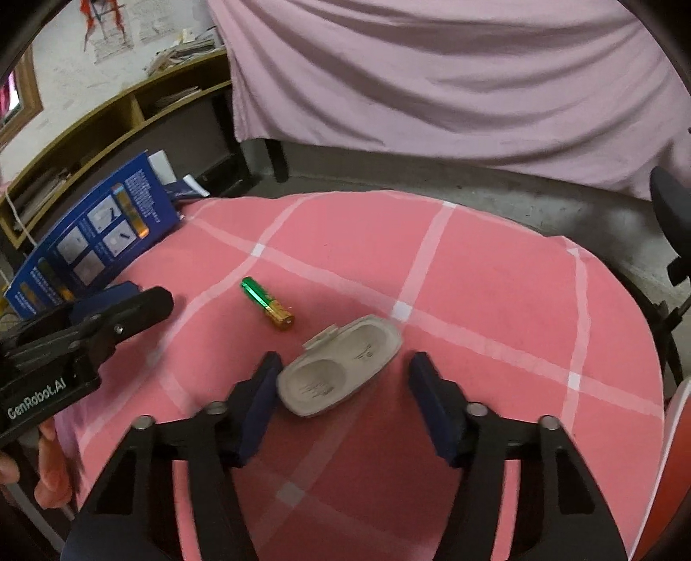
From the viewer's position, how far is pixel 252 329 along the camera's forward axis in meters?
0.132

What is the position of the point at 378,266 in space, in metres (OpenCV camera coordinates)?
(0.020, -0.012, 0.150)

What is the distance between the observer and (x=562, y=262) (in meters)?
0.131

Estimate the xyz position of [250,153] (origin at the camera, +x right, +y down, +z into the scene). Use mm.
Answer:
(-482, -701, 1194)

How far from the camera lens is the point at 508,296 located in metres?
0.125

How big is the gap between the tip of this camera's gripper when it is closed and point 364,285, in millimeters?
41

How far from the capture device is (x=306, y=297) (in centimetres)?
14.3

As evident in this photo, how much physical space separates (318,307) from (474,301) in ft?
0.272

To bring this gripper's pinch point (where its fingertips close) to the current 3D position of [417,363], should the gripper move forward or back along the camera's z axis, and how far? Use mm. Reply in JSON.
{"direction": "back", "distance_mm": 30}

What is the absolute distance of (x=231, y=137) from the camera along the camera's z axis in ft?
3.659

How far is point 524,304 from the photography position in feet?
0.394

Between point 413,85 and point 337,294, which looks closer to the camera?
point 337,294

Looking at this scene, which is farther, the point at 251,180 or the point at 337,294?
the point at 251,180

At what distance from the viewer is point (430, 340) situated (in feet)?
0.390

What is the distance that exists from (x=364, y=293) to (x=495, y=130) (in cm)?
76.9

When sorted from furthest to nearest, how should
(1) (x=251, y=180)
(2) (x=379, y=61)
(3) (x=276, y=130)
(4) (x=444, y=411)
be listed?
(1) (x=251, y=180), (3) (x=276, y=130), (2) (x=379, y=61), (4) (x=444, y=411)

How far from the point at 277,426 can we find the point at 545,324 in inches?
5.58

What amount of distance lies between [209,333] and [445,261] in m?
0.139

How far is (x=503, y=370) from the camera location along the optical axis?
102 mm

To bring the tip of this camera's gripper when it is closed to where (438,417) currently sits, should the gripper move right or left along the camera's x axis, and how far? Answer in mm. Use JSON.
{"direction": "right", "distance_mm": 29}

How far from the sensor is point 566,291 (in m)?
0.118

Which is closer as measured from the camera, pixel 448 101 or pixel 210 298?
pixel 210 298

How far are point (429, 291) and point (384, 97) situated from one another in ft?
2.604

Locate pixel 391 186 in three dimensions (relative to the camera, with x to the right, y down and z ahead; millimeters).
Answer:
(200, -415, 1018)

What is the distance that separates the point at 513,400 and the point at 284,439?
0.331 ft

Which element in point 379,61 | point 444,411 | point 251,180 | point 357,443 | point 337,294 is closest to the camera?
point 444,411

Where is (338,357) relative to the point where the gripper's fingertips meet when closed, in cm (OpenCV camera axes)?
(-0.3, -0.8, -2.1)
